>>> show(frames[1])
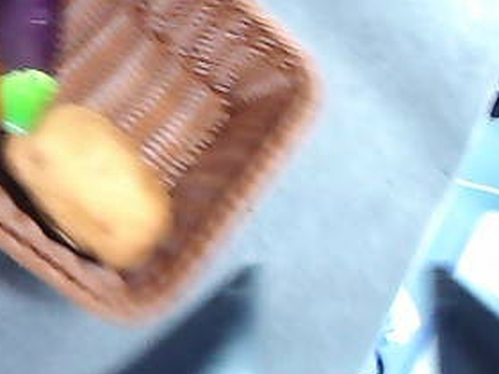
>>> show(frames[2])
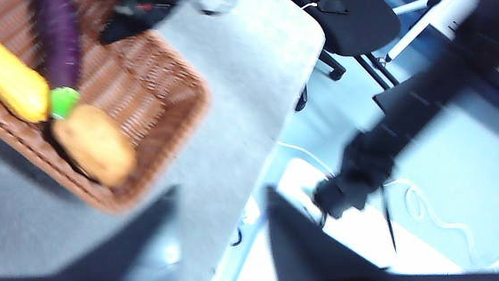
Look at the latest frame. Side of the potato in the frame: left.
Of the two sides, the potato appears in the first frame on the left.
